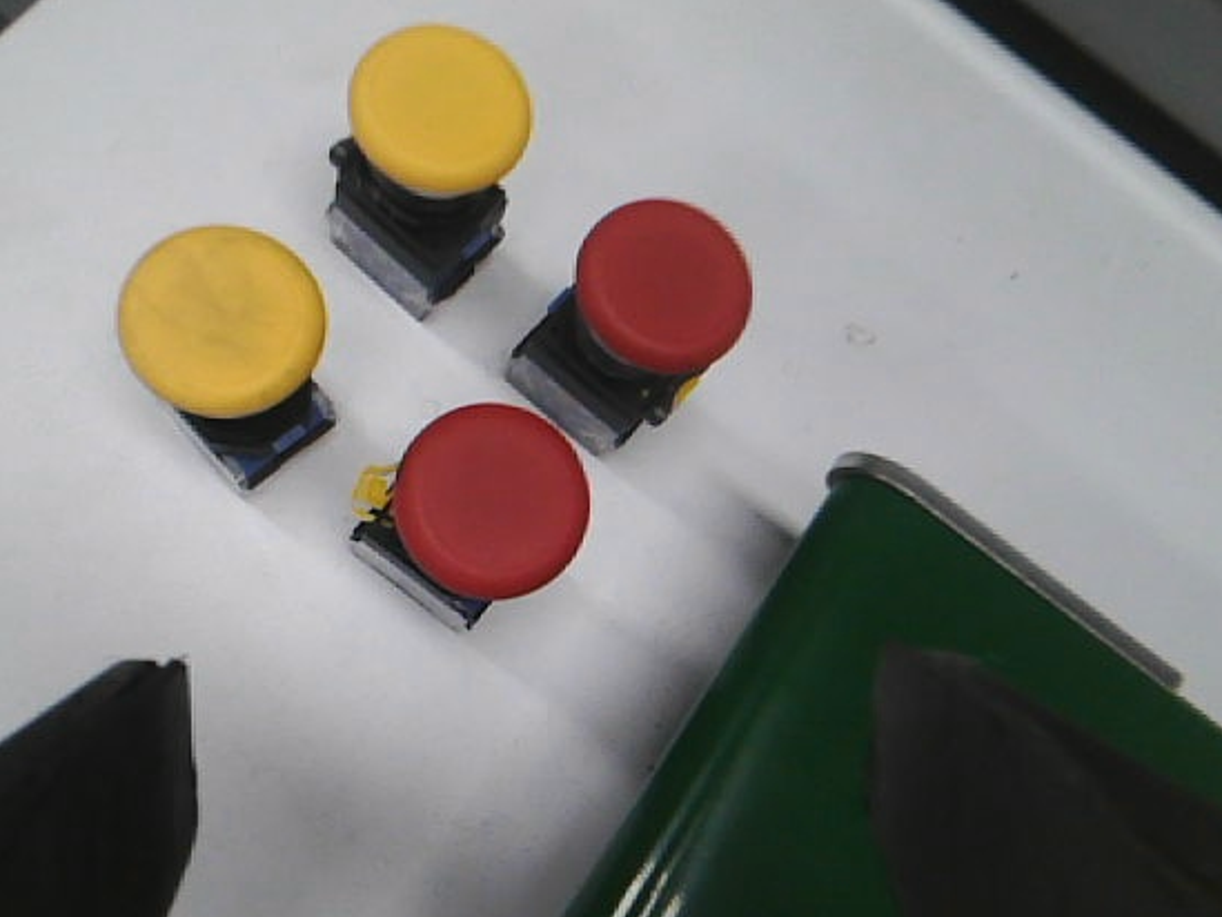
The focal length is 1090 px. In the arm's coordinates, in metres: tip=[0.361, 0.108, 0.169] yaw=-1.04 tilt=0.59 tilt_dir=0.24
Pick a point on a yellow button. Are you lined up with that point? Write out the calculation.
Yellow button: at (221, 303)
Spot straight below the gripper: (385, 741)
Error right in the picture ≈ -0.042 m
Error up in the picture ≈ 0.082 m
Picture right, in the arm's axes = (cos(yaw), sin(yaw)) = (cos(-1.04), sin(-1.04)) = (0.506, -0.862)
Picture up, in the arm's axes = (-sin(yaw), cos(yaw)) = (0.862, 0.506)
Move = error right * picture right + error up * picture up = -0.042 * (0.506, -0.862) + 0.082 * (0.862, 0.506) = (0.049, 0.078) m
Target = tip + move = (0.361, 0.108) + (0.049, 0.078) = (0.410, 0.186) m
Distance to move = sqrt(0.049^2 + 0.078^2) = 0.092 m
Lined up (within 0.02 m)? 0.092 >= 0.02, so no
